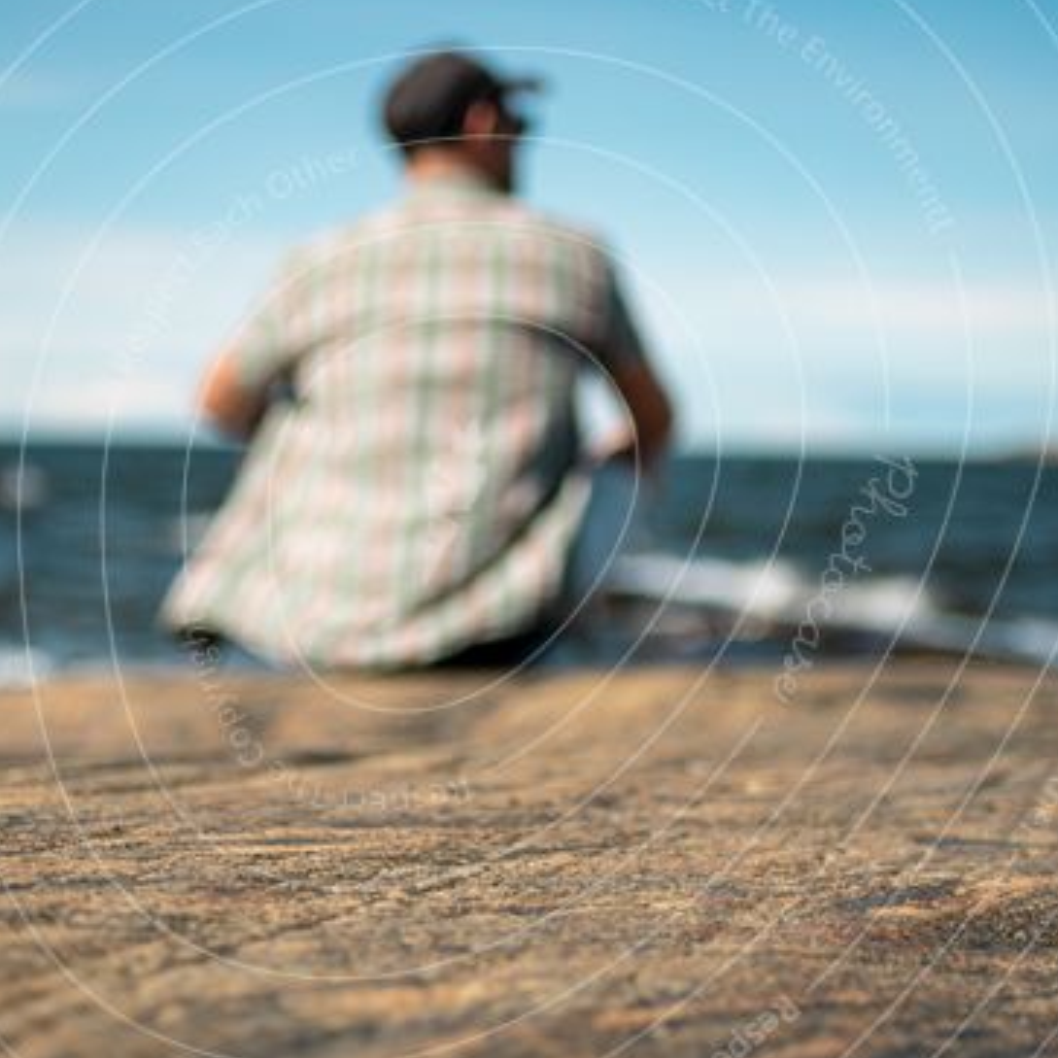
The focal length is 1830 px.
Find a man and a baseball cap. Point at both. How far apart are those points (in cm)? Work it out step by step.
Man: pixel (421, 412), depth ≈ 263.4 cm
Baseball cap: pixel (444, 94), depth ≈ 262.3 cm
Difference in the image plane ≈ 45.6 cm
Depth difference = 263.4 − 262.3 = 1.1 cm
Distance = √(difference in the image plane² + depth difference²) = √(45.6² + 1.1²) = 45.6 cm
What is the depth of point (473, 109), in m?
2.64
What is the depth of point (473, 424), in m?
2.64
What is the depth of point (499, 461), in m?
2.64
